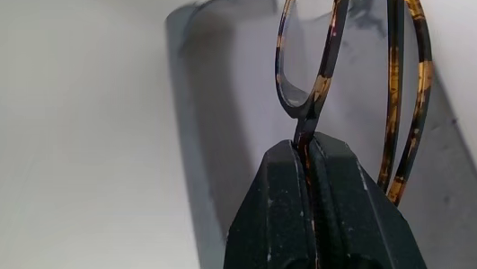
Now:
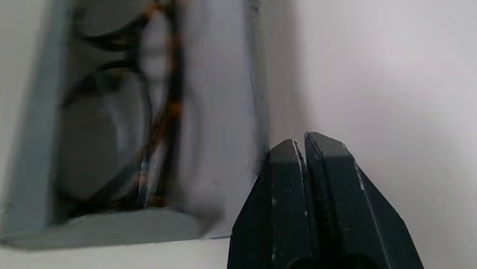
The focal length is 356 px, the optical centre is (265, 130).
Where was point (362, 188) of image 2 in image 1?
on the gripper
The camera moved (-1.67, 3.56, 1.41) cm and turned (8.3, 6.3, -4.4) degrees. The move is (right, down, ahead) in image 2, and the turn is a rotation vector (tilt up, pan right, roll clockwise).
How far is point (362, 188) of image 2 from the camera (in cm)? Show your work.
Match in image 1: it moves with the camera, so can't triangulate
Depth ~ 6.8 cm
